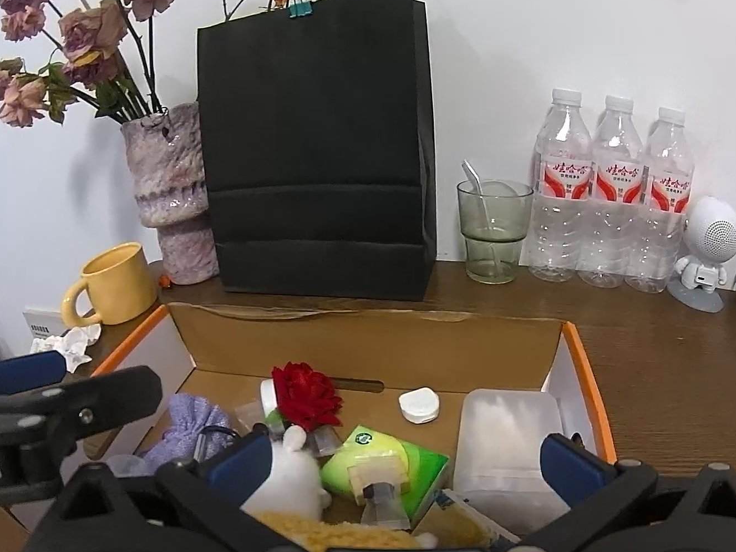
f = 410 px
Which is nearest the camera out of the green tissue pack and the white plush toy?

The closer one is the white plush toy.

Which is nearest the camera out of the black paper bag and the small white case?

The closer one is the small white case.

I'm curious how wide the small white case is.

Around 1.1 inches across.

